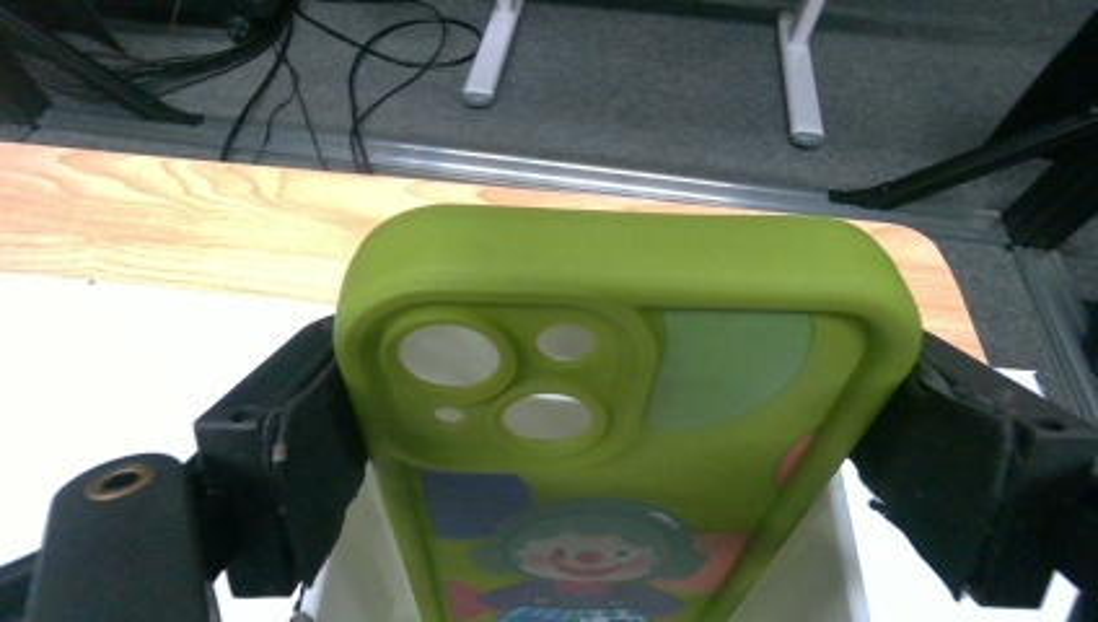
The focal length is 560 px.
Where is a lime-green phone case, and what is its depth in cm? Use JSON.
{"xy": [622, 371], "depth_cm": 7.3}
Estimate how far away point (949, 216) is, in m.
1.172
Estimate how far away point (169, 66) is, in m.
1.257
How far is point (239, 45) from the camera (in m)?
1.345
